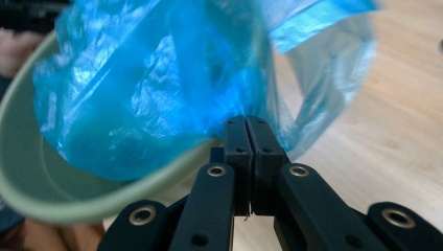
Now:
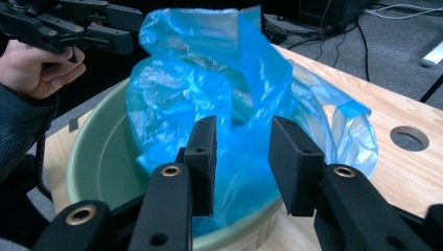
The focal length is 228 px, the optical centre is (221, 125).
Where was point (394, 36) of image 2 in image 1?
out of view
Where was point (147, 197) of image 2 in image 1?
on the gripper
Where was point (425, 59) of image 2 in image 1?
out of view
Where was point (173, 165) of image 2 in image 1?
on the gripper
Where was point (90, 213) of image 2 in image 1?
on the gripper
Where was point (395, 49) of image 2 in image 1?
out of view
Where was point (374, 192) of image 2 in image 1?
on the gripper
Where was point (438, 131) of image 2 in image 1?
out of view
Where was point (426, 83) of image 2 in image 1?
out of view
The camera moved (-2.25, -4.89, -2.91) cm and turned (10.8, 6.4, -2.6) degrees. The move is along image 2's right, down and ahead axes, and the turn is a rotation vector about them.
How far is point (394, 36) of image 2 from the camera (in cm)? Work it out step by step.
Same point in image 1: out of view, so can't triangulate
Depth ≈ 143.4 cm
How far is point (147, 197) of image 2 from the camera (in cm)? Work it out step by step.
Same point in image 1: it moves with the camera, so can't triangulate
Depth ≈ 5.8 cm
